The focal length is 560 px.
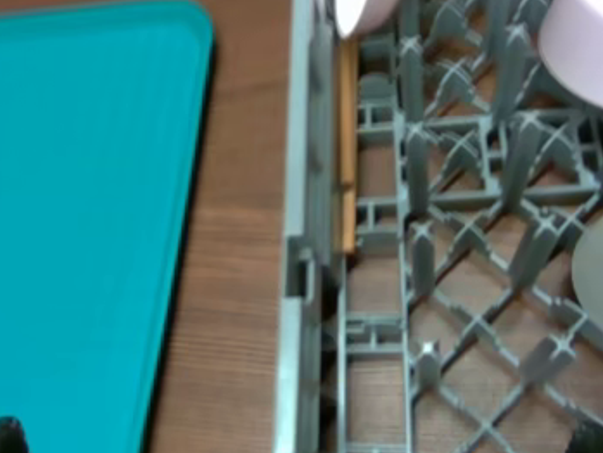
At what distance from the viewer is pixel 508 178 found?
30.0cm

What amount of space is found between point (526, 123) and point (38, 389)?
0.329 metres

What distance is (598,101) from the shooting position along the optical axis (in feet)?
0.944

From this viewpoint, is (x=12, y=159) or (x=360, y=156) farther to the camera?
(x=12, y=159)

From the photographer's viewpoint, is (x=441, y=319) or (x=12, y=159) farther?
(x=12, y=159)

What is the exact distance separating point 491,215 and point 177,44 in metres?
0.281

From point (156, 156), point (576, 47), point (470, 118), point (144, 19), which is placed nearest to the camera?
point (576, 47)

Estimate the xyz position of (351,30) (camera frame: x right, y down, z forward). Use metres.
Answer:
(0.030, -0.119, 0.345)

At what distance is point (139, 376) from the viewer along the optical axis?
34.6cm

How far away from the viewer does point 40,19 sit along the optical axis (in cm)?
48.3

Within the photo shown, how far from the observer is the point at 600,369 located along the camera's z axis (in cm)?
28.9

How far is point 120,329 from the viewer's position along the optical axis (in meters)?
0.363

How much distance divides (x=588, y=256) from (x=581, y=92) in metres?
0.087

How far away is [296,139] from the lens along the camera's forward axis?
0.902ft

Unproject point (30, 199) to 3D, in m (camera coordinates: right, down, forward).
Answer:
(-0.207, -0.020, 0.424)

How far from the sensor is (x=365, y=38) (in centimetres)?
39.1

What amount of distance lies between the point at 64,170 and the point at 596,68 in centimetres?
36.1

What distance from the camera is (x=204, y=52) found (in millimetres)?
425

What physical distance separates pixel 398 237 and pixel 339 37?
14.4 centimetres

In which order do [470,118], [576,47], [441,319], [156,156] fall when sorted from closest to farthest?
[576,47] < [441,319] < [470,118] < [156,156]

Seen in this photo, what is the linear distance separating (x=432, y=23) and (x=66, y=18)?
1.003 ft

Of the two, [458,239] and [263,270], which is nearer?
[458,239]

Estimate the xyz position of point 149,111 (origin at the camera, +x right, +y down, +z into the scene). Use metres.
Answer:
(-0.117, -0.088, 0.432)
